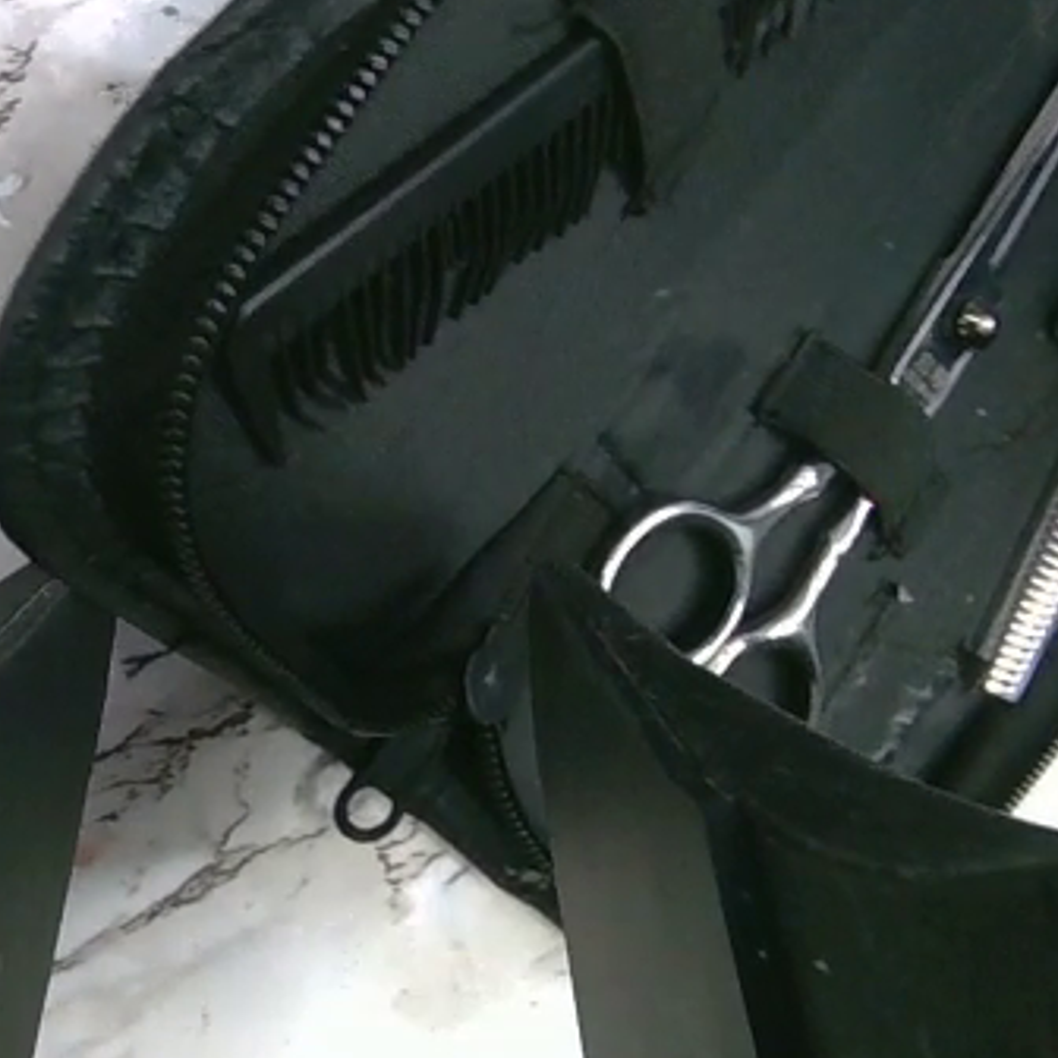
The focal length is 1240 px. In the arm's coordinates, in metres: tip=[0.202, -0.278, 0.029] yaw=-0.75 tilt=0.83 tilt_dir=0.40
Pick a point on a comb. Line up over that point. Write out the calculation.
Comb: at (420, 247)
Going straight down, the gripper lands at: (297, 585)
Offset right in the image ≈ 0.012 m
Offset up in the image ≈ 0.041 m
Image right, in the arm's axes = (cos(yaw), sin(yaw)) = (cos(-0.75), sin(-0.75)) = (0.732, -0.682)
Image up, in the arm's axes = (-sin(yaw), cos(yaw)) = (0.682, 0.732)
Move = offset right × image right + offset up × image up = 0.012 × (0.732, -0.682) + 0.041 × (0.682, 0.732) = (0.037, 0.022) m
Goal = tip + move = (0.202, -0.278) + (0.037, 0.022) = (0.239, -0.256) m
Distance to move = √(0.037² + 0.022²) = 0.043 m
Lined up already (within 0.02 m)? 0.043 ≥ 0.02, so no
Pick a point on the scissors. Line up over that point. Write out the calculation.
Scissors: at (943, 329)
Going straight down, the gripper lands at: (297, 585)
Offset right in the image ≈ 0.110 m
Offset up in the image ≈ 0.029 m
Image right, in the arm's axes = (cos(yaw), sin(yaw)) = (cos(-0.75), sin(-0.75)) = (0.732, -0.682)
Image up, in the arm's axes = (-sin(yaw), cos(yaw)) = (0.682, 0.732)
Move = offset right × image right + offset up × image up = 0.110 × (0.732, -0.682) + 0.029 × (0.682, 0.732) = (0.100, -0.054) m
Goal = tip + move = (0.202, -0.278) + (0.100, -0.054) = (0.302, -0.332) m
Distance to move = √(0.100² + (-0.054)²) = 0.114 m
Lined up already (within 0.02 m)? 0.114 ≥ 0.02, so no
